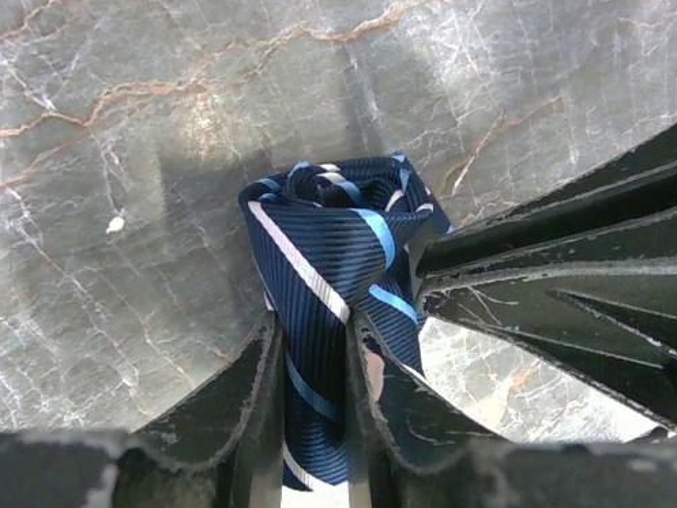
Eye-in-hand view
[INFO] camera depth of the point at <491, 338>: 22.5 cm.
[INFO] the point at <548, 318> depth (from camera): 15.3 cm.
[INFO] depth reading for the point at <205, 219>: 15.9 cm.
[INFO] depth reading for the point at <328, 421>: 13.3 cm.
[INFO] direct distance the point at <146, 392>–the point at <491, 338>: 12.8 cm.
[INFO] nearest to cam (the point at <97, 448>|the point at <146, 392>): The point at <97, 448>.
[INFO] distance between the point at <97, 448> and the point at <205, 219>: 12.9 cm.
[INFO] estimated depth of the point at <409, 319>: 15.2 cm.
